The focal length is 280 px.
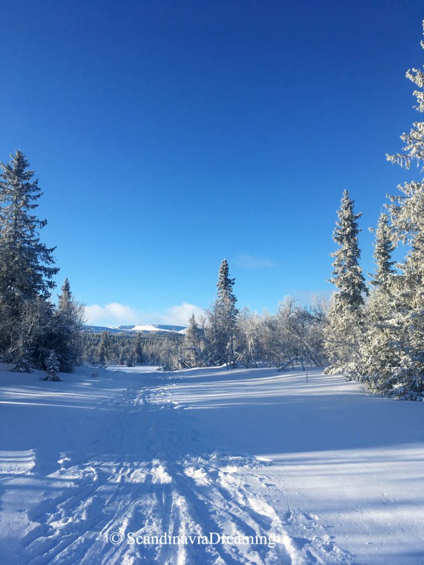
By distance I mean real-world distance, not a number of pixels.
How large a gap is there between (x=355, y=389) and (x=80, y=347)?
2920cm

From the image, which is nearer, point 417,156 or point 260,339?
point 417,156

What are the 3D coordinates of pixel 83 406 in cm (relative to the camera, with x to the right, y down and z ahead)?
(-499, 482, 1092)

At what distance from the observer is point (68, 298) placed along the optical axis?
38.1 m

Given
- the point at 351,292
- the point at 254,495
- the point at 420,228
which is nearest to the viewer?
the point at 254,495

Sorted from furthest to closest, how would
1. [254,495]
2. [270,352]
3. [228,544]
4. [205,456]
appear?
[270,352]
[205,456]
[254,495]
[228,544]

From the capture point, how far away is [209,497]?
157 inches

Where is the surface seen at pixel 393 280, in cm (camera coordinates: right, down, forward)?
(683, -9, 1059)

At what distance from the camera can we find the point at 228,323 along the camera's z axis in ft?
123

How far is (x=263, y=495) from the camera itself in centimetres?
404

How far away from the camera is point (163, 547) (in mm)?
2980

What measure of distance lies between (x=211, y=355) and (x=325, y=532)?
138 feet

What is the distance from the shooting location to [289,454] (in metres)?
5.58

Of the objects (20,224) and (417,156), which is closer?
(417,156)

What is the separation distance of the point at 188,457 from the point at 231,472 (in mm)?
1151

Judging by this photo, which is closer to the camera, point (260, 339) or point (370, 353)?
point (370, 353)

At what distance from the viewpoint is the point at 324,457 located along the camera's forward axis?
523cm

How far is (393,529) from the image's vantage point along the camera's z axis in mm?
3121

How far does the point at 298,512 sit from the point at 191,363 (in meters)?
49.2

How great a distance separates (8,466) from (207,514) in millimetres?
3869

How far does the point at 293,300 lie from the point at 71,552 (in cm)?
2923

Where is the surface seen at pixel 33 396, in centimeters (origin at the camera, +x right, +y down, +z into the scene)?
(-756, 486, 1198)

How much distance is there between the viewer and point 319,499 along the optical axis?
3.84 m
